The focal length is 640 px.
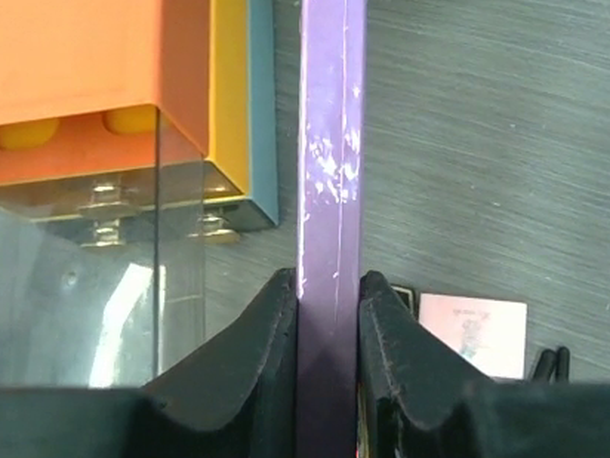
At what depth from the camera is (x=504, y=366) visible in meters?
0.43

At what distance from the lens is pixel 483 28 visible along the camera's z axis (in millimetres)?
506

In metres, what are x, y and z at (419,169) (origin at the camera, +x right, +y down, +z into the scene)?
(0.089, -0.046, 0.488)

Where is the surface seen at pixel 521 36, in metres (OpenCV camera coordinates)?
(0.174, -0.154, 0.497)

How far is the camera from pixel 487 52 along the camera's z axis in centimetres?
50.0

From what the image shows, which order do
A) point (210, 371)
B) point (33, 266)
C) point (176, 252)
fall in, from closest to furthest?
point (210, 371), point (176, 252), point (33, 266)

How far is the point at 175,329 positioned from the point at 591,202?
12.37 inches

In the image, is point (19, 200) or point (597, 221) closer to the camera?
point (19, 200)

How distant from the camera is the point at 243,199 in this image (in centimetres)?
43.8

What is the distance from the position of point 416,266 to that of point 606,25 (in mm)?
242

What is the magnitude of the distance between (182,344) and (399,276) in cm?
20.9

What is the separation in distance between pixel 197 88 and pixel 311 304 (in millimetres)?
262

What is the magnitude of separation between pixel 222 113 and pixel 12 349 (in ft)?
0.63

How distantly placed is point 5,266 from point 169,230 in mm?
160

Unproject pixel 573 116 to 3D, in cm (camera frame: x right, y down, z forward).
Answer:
(20.4, -8.5, 47.1)

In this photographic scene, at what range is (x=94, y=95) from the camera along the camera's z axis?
0.31 m

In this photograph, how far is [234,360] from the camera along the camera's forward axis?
0.09 m

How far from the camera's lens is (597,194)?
1.483 feet

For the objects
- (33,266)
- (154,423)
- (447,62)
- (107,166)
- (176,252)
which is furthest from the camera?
(447,62)

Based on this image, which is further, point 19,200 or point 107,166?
point 19,200

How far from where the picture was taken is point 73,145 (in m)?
0.39

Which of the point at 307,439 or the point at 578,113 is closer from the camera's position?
the point at 307,439

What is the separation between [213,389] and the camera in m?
0.08
